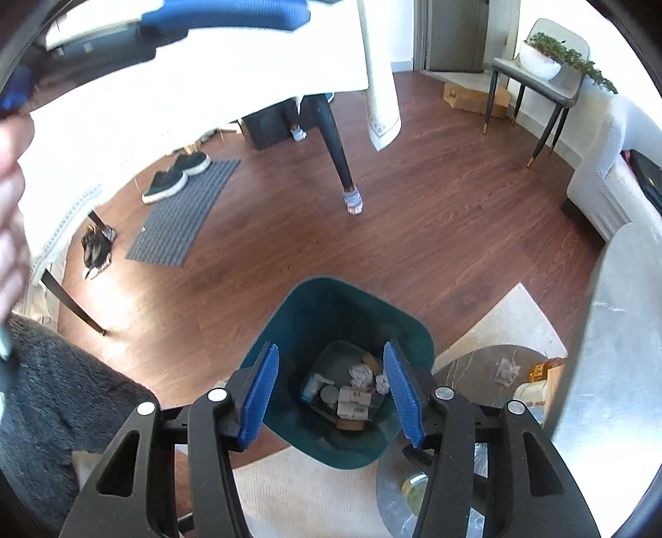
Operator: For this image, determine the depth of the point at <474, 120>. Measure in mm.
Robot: 1046 millimeters.
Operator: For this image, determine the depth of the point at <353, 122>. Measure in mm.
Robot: 1070 millimeters.
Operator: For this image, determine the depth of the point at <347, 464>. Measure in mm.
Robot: 247 millimeters.
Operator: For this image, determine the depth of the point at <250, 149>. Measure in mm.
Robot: 1048 millimeters.
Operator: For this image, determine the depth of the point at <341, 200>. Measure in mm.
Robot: 814 millimeters.
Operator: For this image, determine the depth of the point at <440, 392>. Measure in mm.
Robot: 74 millimeters.
